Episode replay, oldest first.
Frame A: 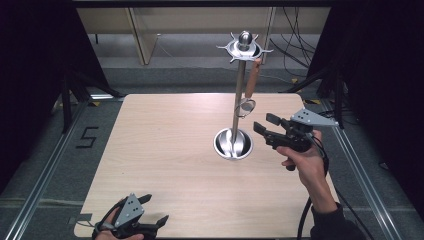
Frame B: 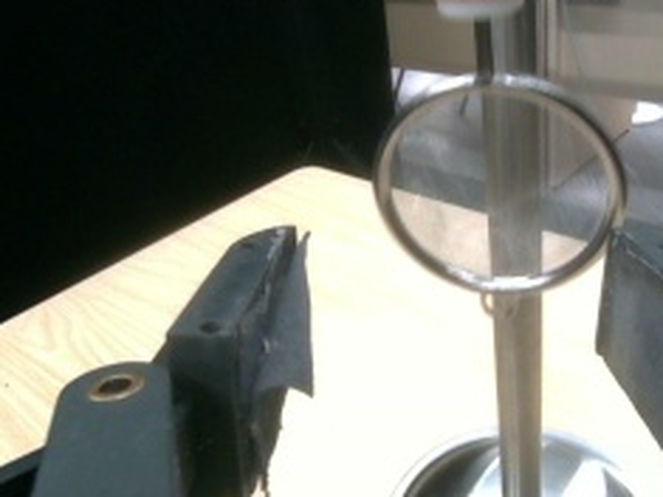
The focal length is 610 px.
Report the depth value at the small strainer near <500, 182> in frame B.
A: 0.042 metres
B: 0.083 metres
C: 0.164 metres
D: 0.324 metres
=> C
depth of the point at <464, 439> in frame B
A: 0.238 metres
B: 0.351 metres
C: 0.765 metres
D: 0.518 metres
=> B
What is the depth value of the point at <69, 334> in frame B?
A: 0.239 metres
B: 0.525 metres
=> B
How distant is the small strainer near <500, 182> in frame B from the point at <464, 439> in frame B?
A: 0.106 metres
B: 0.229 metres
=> B
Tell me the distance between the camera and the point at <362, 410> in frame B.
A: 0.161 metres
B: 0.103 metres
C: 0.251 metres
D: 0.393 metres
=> D
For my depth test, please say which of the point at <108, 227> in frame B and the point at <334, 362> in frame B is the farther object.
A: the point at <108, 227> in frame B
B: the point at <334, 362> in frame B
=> A
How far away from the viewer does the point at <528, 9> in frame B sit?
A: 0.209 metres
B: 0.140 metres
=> B
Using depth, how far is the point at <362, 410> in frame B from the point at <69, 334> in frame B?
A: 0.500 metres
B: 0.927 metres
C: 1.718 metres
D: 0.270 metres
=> D
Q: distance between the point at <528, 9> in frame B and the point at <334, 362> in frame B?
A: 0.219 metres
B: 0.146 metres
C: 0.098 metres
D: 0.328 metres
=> D
